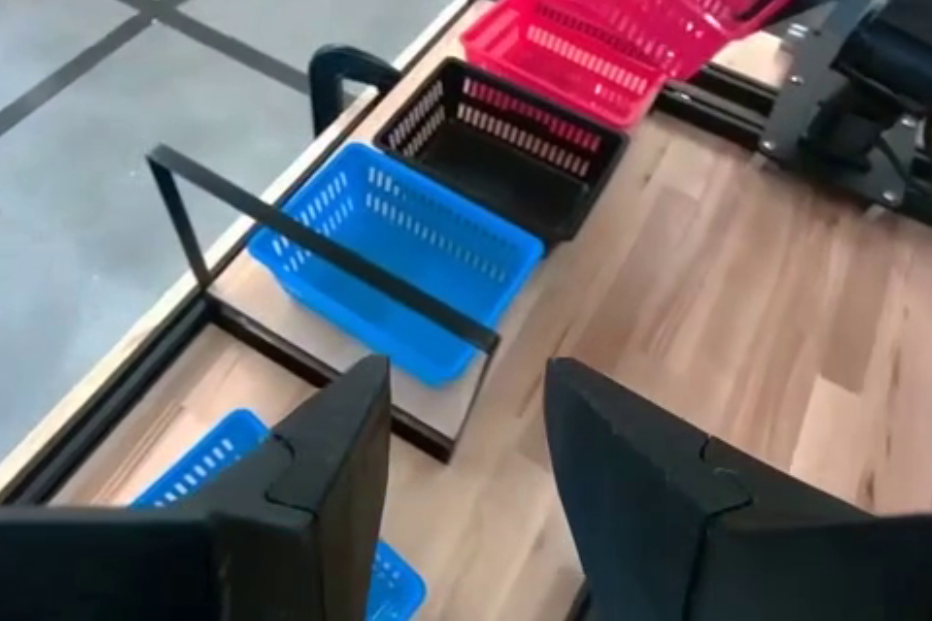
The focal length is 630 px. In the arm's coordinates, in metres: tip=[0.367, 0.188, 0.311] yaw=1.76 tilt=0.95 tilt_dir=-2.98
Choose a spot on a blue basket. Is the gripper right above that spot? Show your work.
Blue basket: at (399, 588)
Going straight down, the gripper lands at: (423, 598)
Gap right in the picture ≈ -0.013 m
Gap up in the picture ≈ 0.010 m
Picture right, in the arm's axes = (cos(yaw), sin(yaw)) = (cos(1.76), sin(1.76)) = (-0.188, 0.982)
Picture up, in the arm's axes = (-sin(yaw), cos(yaw)) = (-0.982, -0.188)
Move = gap right * picture right + gap up * picture up = -0.013 * (-0.188, 0.982) + 0.010 * (-0.982, -0.188) = (-0.007, -0.015) m
Target = tip + move = (0.367, 0.188) + (-0.007, -0.015) = (0.360, 0.173) m
Distance to move = sqrt((-0.007)^2 + (-0.015)^2) = 0.017 m
Lined up (within 0.02 m)? 0.017 < 0.02, so yes
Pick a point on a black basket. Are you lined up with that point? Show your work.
Black basket: at (501, 144)
Going straight down, the gripper lands at: (423, 598)
Gap right in the picture ≈ 0.065 m
Gap up in the picture ≈ 0.337 m
Picture right, in the arm's axes = (cos(yaw), sin(yaw)) = (cos(1.76), sin(1.76)) = (-0.188, 0.982)
Picture up, in the arm's axes = (-sin(yaw), cos(yaw)) = (-0.982, -0.188)
Move = gap right * picture right + gap up * picture up = 0.065 * (-0.188, 0.982) + 0.337 * (-0.982, -0.188) = (-0.343, 0.000) m
Target = tip + move = (0.367, 0.188) + (-0.343, 0.000) = (0.024, 0.188) m
Distance to move = sqrt((-0.343)^2 + 0.000^2) = 0.343 m
Lined up (within 0.02 m)? 0.343 >= 0.02, so no
